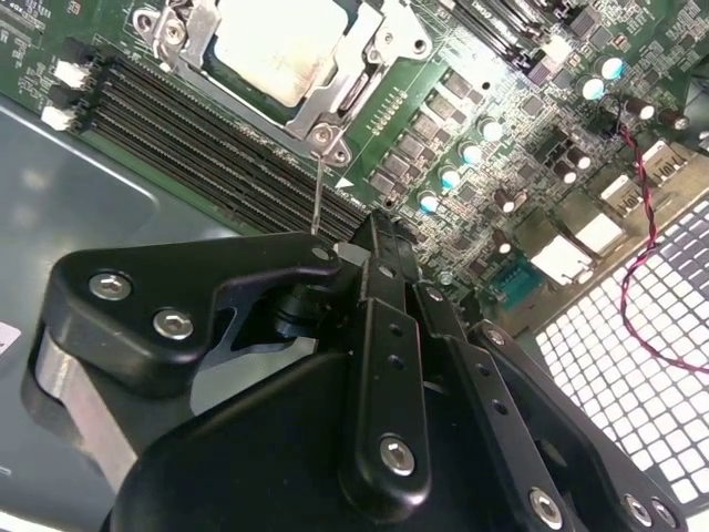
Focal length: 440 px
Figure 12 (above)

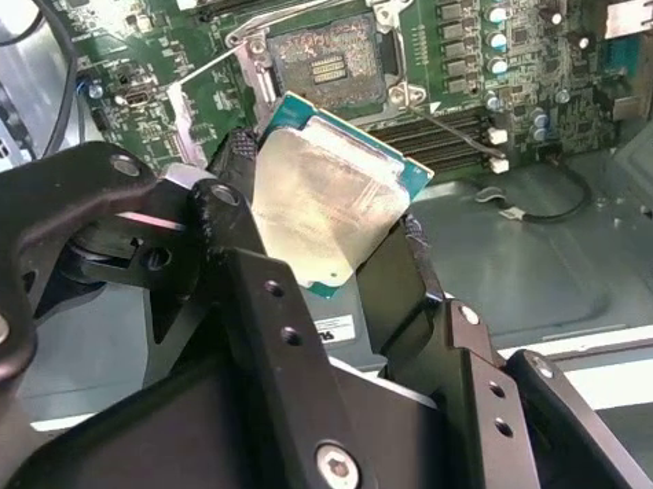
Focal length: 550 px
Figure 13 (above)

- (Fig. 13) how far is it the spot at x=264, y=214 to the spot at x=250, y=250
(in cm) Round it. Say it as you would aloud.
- five centimetres
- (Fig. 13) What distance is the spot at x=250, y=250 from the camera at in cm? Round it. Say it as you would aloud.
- ten centimetres
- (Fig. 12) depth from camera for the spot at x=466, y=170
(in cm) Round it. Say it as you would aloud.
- twenty centimetres
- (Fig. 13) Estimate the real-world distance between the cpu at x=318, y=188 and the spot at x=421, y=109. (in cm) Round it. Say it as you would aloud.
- twenty centimetres
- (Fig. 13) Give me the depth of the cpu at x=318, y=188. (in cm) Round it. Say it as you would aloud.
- fourteen centimetres
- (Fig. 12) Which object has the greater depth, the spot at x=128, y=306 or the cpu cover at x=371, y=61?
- the cpu cover at x=371, y=61
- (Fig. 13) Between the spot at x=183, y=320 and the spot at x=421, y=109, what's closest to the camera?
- the spot at x=183, y=320
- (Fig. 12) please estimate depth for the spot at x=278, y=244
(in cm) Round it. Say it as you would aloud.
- eleven centimetres
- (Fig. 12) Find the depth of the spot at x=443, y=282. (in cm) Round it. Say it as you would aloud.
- twenty-three centimetres
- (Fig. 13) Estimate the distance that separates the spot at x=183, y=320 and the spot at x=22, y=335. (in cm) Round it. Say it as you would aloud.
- four centimetres
